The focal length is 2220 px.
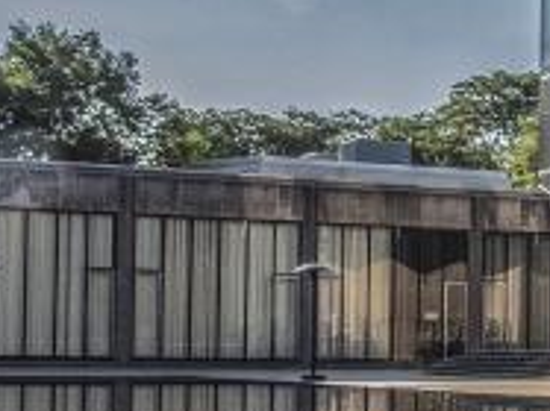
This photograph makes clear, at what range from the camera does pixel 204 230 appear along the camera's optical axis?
56.5 m

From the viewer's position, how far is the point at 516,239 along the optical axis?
196 feet

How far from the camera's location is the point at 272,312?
5774 cm

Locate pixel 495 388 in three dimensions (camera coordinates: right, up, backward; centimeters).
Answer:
(379, -313, -3764)

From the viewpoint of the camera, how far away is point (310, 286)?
4402 centimetres

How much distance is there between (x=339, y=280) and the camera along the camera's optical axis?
5782 centimetres

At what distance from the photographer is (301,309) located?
57211 millimetres

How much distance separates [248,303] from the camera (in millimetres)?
57235

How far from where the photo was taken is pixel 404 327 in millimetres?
58547

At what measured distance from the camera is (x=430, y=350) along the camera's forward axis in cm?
5743

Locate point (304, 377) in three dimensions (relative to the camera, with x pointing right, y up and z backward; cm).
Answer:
(67, -342, -4450)
